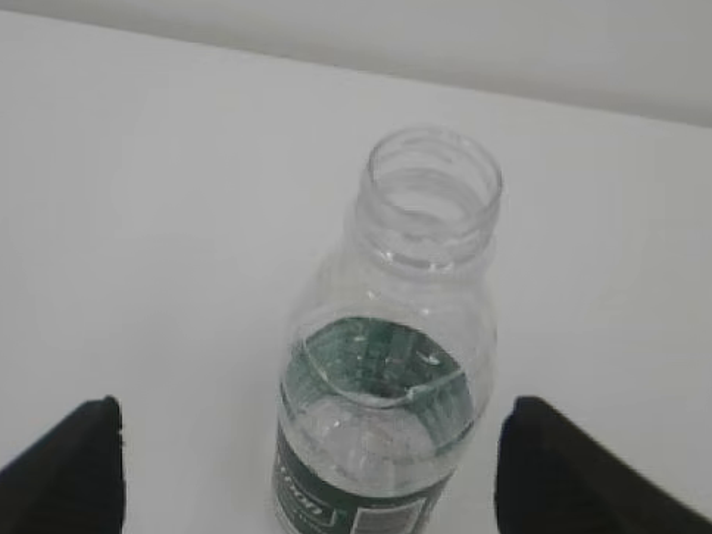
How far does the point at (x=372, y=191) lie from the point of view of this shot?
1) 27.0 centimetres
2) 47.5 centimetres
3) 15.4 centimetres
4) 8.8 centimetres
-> 3
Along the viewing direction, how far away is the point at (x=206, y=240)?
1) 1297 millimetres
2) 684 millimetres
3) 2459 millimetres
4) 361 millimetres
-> 4
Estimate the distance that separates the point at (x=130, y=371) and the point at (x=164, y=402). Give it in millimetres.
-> 22 millimetres.
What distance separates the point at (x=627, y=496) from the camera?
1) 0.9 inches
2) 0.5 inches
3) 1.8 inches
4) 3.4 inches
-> 4
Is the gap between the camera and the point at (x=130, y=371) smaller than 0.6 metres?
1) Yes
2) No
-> 1
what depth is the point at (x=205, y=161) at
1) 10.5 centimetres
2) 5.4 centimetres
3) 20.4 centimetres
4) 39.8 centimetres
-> 4
